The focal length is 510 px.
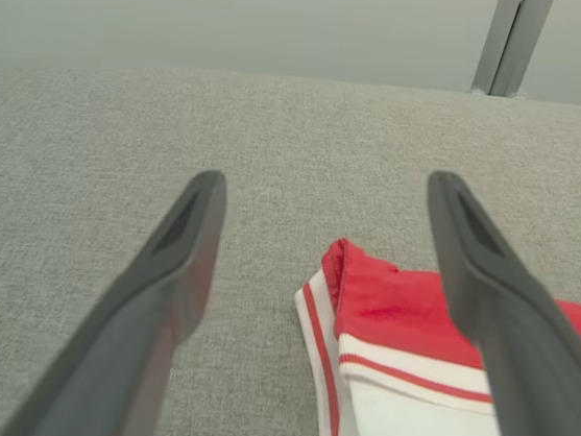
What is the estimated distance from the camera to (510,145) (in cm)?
35.8

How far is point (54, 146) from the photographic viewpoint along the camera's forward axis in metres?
0.317

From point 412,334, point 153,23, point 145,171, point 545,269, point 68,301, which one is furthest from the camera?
point 153,23

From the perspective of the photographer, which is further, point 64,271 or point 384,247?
point 384,247

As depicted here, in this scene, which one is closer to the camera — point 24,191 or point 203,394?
point 203,394

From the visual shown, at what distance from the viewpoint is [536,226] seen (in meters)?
0.287

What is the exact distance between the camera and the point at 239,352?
21.8 cm

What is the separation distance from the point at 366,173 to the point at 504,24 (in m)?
0.509

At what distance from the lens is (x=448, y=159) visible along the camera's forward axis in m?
0.335

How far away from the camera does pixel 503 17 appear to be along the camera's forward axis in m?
0.675

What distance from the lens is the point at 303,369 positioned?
21.4 centimetres

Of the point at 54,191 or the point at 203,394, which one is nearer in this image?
the point at 203,394

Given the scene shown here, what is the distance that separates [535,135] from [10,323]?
35.8cm

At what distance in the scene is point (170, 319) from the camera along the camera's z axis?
0.081 m

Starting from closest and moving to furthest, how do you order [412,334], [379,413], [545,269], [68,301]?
[379,413]
[412,334]
[68,301]
[545,269]

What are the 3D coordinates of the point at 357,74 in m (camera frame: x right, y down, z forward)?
(0.100, -0.212, 0.731)

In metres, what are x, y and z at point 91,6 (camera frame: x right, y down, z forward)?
(-0.272, -0.289, 0.675)

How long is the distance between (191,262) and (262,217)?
7.53 inches

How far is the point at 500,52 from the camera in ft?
2.325

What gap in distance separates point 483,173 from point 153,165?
8.14 inches

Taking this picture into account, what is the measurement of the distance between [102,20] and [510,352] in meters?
0.740

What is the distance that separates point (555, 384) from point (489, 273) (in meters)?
0.019

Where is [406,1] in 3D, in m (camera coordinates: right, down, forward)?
(0.159, -0.294, 0.661)
